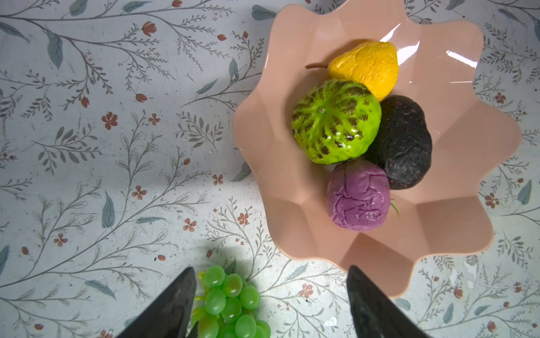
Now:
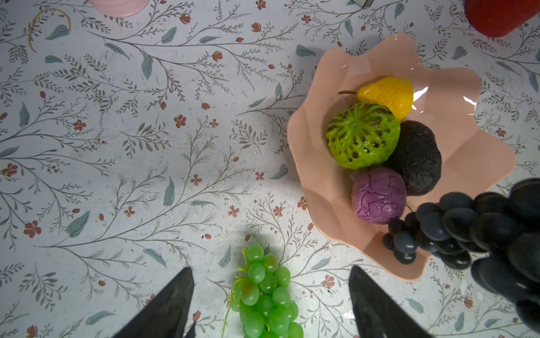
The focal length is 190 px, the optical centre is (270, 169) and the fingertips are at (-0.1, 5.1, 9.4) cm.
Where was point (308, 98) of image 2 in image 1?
[263, 77]
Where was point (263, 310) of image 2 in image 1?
out of view
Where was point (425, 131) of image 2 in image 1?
[412, 108]
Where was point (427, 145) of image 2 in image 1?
[414, 127]
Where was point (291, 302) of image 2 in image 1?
[260, 325]
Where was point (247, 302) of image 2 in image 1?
out of view
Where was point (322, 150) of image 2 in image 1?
[289, 142]
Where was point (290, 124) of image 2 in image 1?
[238, 117]
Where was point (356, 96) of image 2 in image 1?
[328, 71]
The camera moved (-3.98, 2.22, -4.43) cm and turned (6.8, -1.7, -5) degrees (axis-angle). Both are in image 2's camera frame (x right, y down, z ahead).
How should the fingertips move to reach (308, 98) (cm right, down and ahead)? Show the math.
Match in image 1: (263, 77)
Lens distortion: small
Corrected for the turn = (263, 77) rotated by (-6.8, 1.7, 5) degrees = (276, 103)
Disparity in x = 276 - 308 = -32 px
Pixels from centre = 276 - 270 = 6 px
Depth = (focal length * move right - pixels from centre * move ahead) / disparity = (190 * (-3.98) - 6 * (-4.43)) / (-32) = (-756.2 - (-26.58)) / (-32) = -729.62 / (-32) = 22.8 cm
Right of the camera ≈ 4.6 cm
Down from the camera ≈ -8.0 cm
From the fingertips = (right, down, depth) - fingertips = (4.6, -8.0, 22.8) - (-0.1, 5.1, 9.4) = (4.7, -13.1, 13.4) cm
Would the fingertips close on that exact spot? no
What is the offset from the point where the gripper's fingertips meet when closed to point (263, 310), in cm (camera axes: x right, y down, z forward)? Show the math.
Match in image 1: out of view, so can't triangulate
Depth ≈ 18.3 cm
Right of the camera ≈ -0.6 cm
Down from the camera ≈ 12.7 cm
From the fingertips = (right, down, depth) - fingertips = (-0.6, 12.7, 18.3) - (-0.1, 5.1, 9.4) = (-0.5, 7.6, 8.9) cm
Would the fingertips close on that exact spot? no
